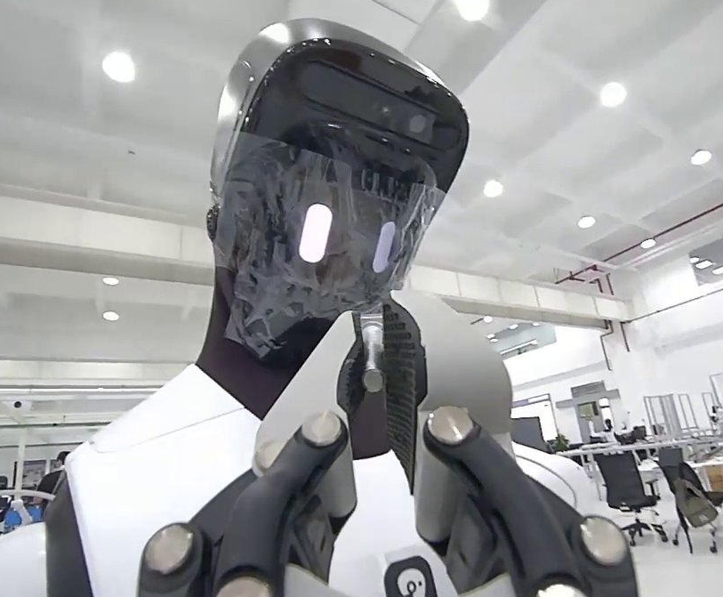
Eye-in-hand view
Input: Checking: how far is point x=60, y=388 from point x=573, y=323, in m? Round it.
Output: They're about 7.2 m apart.
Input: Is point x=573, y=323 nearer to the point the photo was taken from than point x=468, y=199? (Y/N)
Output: N.
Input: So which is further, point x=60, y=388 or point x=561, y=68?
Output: Looks like point x=60, y=388.
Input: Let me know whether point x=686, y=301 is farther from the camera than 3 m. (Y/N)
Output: Y.
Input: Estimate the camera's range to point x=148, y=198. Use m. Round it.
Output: I'd say 4.8 m.
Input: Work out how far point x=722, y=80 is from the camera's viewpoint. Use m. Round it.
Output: 3.5 m or so.
